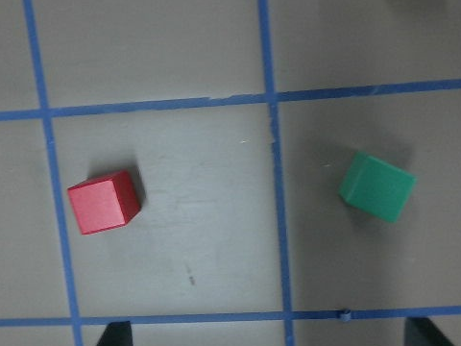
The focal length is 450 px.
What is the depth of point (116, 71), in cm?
45.8
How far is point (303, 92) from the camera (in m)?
0.45
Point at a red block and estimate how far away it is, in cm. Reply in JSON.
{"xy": [105, 201], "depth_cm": 42.9}
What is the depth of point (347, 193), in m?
0.42
